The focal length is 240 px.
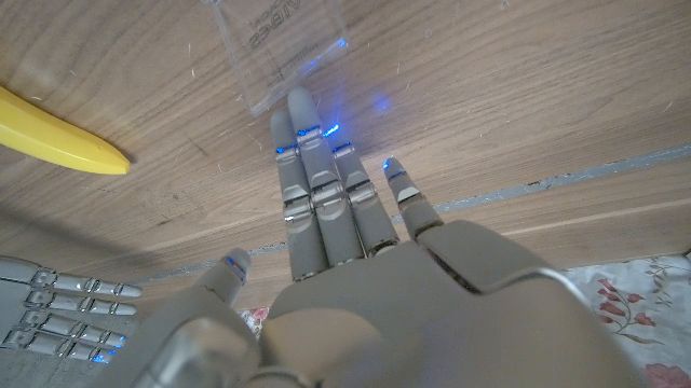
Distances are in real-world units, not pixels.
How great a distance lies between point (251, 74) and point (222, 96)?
0.108 feet

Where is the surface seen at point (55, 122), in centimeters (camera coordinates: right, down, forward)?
(-24.8, -6.2, 21.1)

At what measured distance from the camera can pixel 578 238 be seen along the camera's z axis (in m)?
0.36

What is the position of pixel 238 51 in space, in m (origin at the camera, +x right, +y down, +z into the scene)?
(-0.073, -0.098, 0.173)

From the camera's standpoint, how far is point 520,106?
0.20 metres

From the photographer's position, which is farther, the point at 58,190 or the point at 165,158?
the point at 58,190

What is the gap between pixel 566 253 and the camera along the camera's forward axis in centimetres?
39.3

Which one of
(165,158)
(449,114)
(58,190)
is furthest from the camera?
(58,190)

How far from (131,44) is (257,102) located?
3.51 inches

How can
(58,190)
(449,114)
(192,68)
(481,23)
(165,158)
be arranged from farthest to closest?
(58,190), (165,158), (449,114), (192,68), (481,23)

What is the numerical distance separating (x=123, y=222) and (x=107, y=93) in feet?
0.73

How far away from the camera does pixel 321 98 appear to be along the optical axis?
20.0 centimetres

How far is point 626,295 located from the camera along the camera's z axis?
1.262 ft

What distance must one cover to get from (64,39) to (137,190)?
0.535ft

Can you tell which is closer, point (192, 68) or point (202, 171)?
point (192, 68)

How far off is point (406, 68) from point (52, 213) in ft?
1.60

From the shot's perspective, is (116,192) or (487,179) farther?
(116,192)

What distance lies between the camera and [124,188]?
11.45 inches

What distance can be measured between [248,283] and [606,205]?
596 millimetres

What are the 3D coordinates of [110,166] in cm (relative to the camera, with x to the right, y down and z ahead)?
(-21.9, -2.9, 23.1)

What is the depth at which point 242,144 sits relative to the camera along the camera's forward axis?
237 mm

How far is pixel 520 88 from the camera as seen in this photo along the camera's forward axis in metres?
0.19

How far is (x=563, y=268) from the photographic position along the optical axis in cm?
43.5
